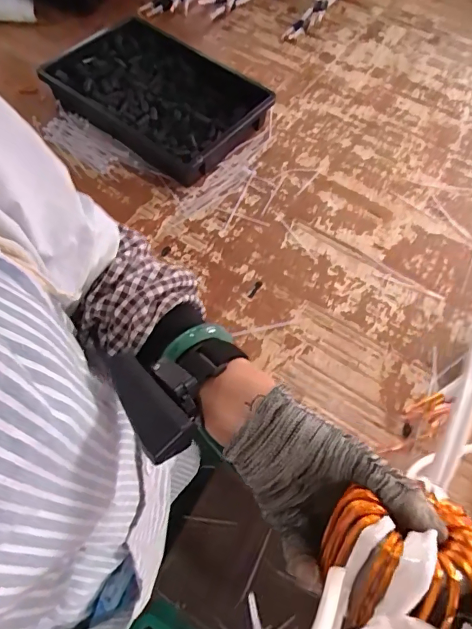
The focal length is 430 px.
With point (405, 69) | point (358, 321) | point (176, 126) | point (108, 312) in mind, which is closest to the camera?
point (108, 312)

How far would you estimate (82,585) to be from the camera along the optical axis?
1.140ft

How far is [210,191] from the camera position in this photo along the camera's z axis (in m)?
0.759

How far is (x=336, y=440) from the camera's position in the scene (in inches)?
10.05

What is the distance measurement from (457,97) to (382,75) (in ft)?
0.544

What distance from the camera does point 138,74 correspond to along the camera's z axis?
2.867 ft

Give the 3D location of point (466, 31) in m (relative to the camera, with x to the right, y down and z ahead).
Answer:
(0.542, -0.666, 1.012)

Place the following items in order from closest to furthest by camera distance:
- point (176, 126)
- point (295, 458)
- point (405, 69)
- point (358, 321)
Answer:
1. point (295, 458)
2. point (358, 321)
3. point (176, 126)
4. point (405, 69)

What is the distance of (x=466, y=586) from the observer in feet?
0.694

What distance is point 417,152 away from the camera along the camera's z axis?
833 millimetres

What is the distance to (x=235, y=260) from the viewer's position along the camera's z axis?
684 mm

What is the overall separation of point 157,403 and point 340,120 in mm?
787

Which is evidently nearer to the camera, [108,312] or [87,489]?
[87,489]

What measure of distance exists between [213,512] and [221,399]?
85.6 centimetres

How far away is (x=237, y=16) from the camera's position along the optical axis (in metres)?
1.053

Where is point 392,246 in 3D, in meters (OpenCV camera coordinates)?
(0.258, -0.112, 0.713)

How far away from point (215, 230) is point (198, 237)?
0.031 metres

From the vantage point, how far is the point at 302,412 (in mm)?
271

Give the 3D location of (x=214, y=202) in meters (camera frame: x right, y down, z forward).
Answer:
(-0.037, -0.193, 0.742)

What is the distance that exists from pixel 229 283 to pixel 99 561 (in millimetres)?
406

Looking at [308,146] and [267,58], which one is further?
[267,58]

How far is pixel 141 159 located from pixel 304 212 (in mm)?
309

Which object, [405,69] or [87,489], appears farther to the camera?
[405,69]
